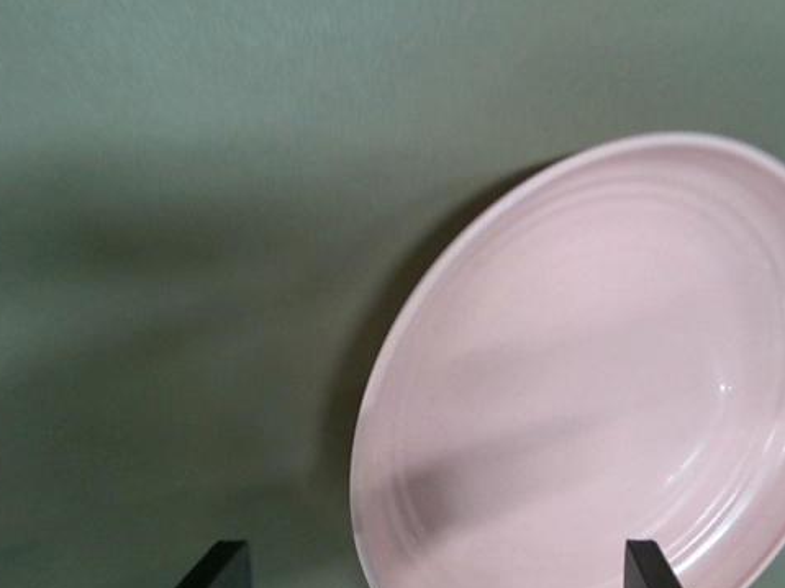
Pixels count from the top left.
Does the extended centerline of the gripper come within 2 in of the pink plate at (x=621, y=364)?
nope
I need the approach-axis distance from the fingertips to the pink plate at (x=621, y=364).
roughly 6.6 cm
